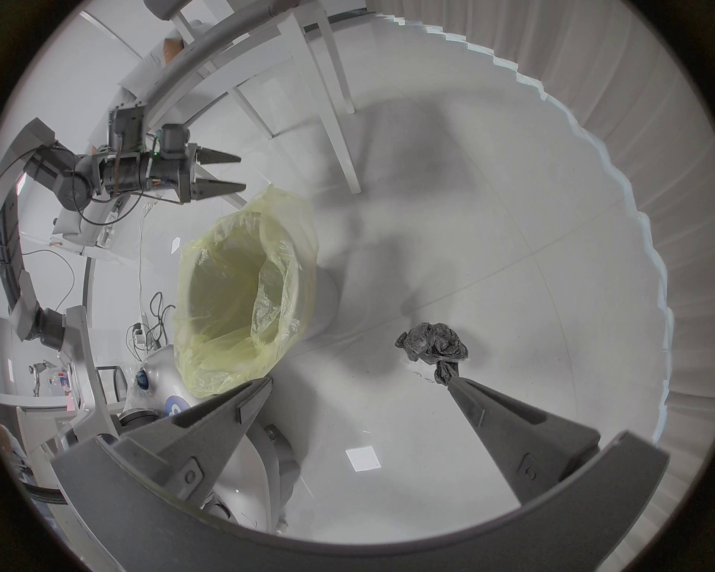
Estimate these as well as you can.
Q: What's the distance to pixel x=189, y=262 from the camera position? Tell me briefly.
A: About 26.5 cm.
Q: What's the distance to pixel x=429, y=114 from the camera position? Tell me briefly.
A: About 48.2 cm.
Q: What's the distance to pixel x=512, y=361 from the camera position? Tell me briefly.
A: About 34.6 cm.
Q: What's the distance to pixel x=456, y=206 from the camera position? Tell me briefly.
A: About 42.5 cm.
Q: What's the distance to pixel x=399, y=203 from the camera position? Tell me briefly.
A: About 45.8 cm.
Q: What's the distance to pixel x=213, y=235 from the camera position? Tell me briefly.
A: About 26.5 cm.
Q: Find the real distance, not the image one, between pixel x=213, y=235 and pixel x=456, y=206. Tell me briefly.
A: I'd say 51.8 cm.
